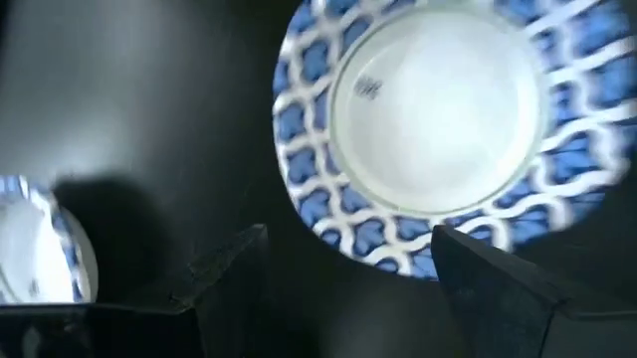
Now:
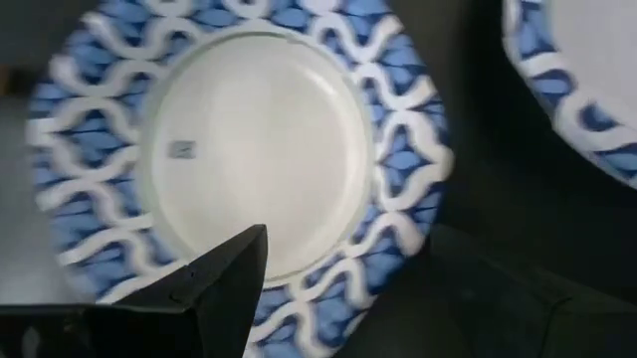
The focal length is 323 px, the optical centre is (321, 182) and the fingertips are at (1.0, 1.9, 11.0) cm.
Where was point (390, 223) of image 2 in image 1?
[544, 202]
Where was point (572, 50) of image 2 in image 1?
out of view
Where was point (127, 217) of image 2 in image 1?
[317, 129]
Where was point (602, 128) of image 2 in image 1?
out of view
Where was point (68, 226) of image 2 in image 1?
[284, 125]
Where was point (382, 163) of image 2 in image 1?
[550, 155]
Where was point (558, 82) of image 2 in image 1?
out of view
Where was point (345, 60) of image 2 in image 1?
[549, 61]
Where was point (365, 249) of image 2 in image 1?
[511, 214]
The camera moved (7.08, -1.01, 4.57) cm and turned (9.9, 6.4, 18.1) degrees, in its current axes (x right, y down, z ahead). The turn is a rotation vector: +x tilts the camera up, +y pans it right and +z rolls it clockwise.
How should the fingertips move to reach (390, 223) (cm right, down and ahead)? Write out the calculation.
Same point in image 1: (544, 202)
Lens distortion: small
With the camera's turn undone = (544, 202) rotated by (-9.9, -6.4, -18.1) degrees = (500, 193)
Shift in x = 500 - 390 = 110 px
Pixels from centre = 500 - 321 = 179 px
Depth = (focal length · move right - pixels from centre · move ahead) / shift = (323 · 7.08 - 179 · 4.57) / 110 = (2286.84 - 818.03) / 110 = 1468.81 / 110 = 13.4 cm
Right of the camera = (x - centre x) · depth / focal length = (390 - 321) · 13.4 / 323 = 2.9 cm
Down from the camera = (y - centre y) · depth / focal length = (223 - 182) · 13.4 / 323 = 1.7 cm
Offset = (right, down, depth) - fingertips = (2.9, 1.7, 13.4) - (1.0, 1.9, 11.0) = (1.9, -0.2, 2.4) cm
Between the fingers? no
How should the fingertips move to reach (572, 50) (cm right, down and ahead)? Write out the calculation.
Same point in image 1: out of view, so can't triangulate
Estimated depth ≈ 14.8 cm
Right of the camera ≈ 11.7 cm
Down from the camera ≈ -6.1 cm
Offset = (right, down, depth) - fingertips = (11.7, -6.1, 14.8) - (1.0, 1.9, 11.0) = (10.7, -8.0, 3.8) cm
Between the fingers? no
